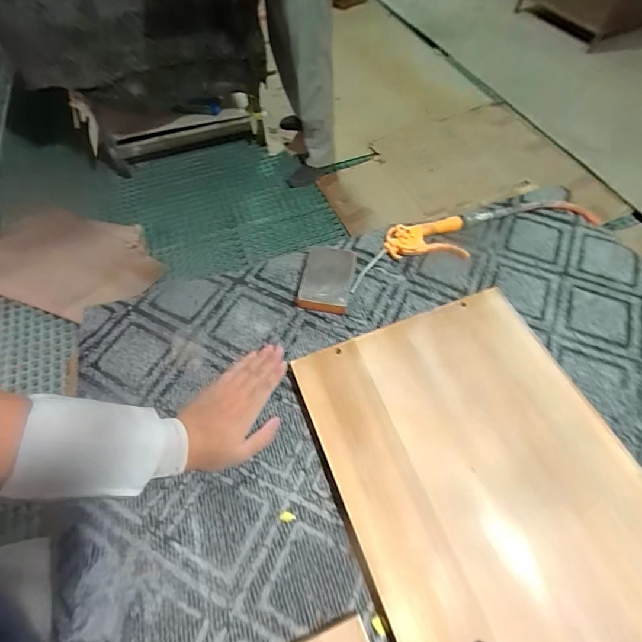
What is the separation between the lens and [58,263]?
173.9cm

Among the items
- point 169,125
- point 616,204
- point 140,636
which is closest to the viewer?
point 140,636

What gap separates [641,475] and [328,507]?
1.122 ft

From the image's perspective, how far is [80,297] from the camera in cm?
164.5

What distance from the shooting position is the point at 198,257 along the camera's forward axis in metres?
1.711

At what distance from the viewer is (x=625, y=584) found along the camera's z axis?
13.66 inches

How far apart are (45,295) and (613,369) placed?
206.5cm

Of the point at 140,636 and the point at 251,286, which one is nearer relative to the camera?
the point at 140,636

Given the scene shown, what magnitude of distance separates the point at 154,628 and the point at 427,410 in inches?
14.03

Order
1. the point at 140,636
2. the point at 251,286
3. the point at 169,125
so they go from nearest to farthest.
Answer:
the point at 140,636 < the point at 251,286 < the point at 169,125

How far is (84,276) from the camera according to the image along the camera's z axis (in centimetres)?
170.4

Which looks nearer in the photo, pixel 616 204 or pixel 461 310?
pixel 461 310

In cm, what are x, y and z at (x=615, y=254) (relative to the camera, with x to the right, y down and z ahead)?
(46.8, -10.5, 55.8)

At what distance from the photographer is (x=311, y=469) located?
1.351 feet

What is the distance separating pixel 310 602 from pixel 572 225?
66.4 cm

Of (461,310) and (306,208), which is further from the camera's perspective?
(306,208)

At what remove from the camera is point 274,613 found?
346mm

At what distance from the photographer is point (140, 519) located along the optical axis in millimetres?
385

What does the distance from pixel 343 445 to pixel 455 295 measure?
0.271 metres

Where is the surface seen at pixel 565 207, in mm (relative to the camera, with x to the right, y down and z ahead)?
(423, -197, 608)

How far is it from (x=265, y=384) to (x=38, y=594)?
1.219 ft

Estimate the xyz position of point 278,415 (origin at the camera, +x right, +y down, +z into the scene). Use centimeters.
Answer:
(-5.5, 12.0, 44.7)

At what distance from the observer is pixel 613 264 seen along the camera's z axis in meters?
0.547
